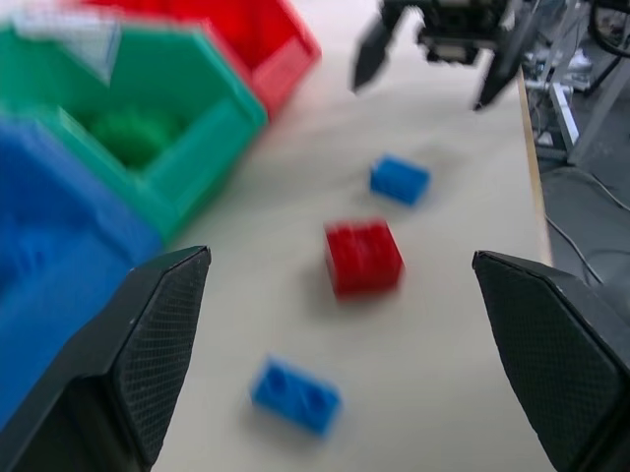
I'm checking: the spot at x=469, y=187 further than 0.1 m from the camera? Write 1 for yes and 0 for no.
1

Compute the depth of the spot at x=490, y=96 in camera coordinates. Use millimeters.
256 mm

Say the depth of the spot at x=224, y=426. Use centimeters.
14.6 cm

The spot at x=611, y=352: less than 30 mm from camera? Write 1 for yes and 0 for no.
0

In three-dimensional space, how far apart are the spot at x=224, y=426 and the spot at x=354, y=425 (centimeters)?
4.9 cm

